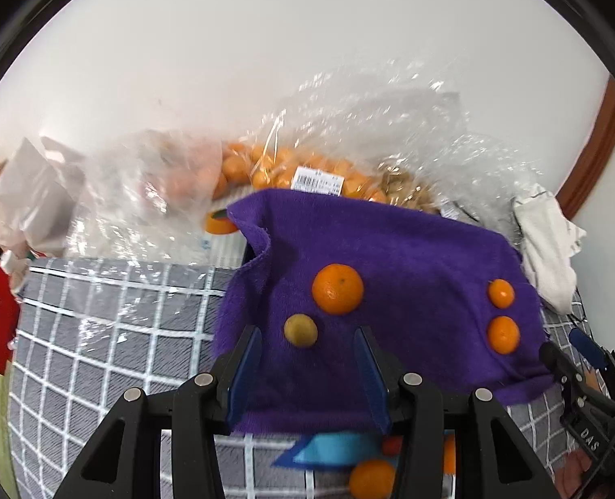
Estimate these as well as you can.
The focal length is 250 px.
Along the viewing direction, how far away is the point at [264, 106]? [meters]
0.305 m
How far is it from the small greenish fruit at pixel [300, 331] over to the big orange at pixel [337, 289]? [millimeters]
43 mm
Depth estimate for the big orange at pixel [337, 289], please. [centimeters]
18.7 cm
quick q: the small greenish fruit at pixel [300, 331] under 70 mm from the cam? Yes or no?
no
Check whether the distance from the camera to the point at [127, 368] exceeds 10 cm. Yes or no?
yes
